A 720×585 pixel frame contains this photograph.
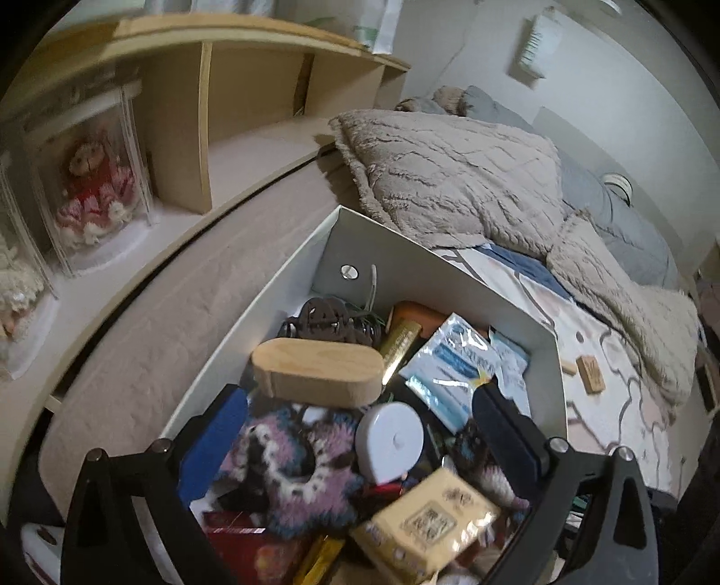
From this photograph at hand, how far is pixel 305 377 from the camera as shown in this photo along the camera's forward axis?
0.545 feet

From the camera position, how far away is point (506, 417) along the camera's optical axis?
0.267 feet

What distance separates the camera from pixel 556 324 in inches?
16.84

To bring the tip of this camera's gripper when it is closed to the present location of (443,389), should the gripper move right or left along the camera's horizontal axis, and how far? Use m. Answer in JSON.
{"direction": "right", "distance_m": 0.065}

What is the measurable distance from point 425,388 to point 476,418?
9.4cm

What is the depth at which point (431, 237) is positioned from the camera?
17.15 inches

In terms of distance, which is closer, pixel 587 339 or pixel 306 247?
pixel 306 247

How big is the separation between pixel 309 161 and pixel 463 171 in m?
0.341

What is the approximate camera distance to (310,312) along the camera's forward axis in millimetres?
225

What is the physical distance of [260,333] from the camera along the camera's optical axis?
0.605ft

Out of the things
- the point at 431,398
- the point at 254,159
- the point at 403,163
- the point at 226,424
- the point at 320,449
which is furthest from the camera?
the point at 254,159

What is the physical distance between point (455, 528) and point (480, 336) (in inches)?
6.60

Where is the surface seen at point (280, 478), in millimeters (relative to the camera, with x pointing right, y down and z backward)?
(-40, 88, -122)

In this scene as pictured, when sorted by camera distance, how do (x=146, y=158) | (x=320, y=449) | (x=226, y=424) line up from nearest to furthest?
(x=226, y=424) < (x=320, y=449) < (x=146, y=158)

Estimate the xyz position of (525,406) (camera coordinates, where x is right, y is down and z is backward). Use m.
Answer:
(0.155, 0.089, -0.210)

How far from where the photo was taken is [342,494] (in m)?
0.135

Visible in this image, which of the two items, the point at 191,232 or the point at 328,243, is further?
the point at 191,232

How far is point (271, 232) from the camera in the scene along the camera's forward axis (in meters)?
0.382

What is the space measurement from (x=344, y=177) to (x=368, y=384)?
0.504 m

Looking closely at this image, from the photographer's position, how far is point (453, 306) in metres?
0.266

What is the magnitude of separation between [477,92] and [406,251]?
836 mm

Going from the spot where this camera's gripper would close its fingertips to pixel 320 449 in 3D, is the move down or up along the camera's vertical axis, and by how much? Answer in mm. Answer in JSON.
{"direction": "down", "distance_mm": 53}

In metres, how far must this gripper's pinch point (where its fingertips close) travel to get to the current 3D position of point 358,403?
0.047

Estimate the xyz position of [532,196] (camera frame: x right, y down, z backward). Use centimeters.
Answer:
(44.3, -28.7, -55.6)

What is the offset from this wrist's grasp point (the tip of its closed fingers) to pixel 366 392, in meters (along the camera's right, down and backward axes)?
(0.007, 0.017, -0.039)

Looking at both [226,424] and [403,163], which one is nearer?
[226,424]

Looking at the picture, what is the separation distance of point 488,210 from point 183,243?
55.4cm
